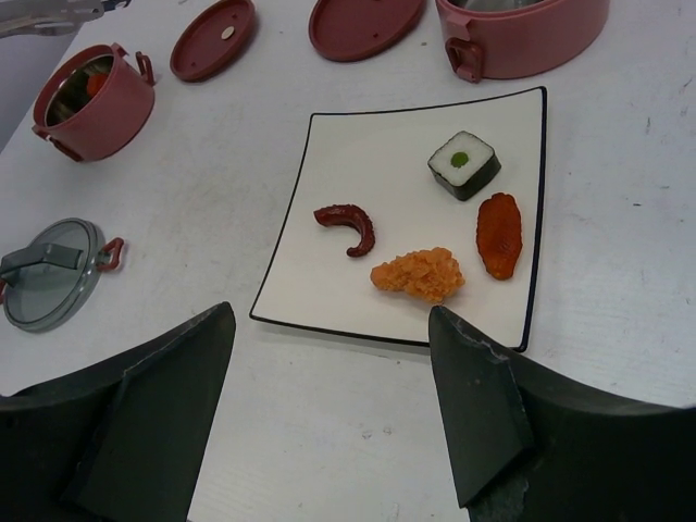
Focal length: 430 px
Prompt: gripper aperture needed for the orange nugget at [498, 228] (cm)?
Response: I'd estimate 3.0 centimeters.

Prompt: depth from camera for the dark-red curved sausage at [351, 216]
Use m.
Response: I'd estimate 0.358 meters.

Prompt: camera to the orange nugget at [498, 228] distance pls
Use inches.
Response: The depth is 11.8 inches.

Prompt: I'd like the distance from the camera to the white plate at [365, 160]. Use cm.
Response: Roughly 39.7 centimeters.

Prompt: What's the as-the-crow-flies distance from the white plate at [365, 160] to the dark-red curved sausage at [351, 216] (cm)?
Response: About 7.0 centimeters, straight-line.

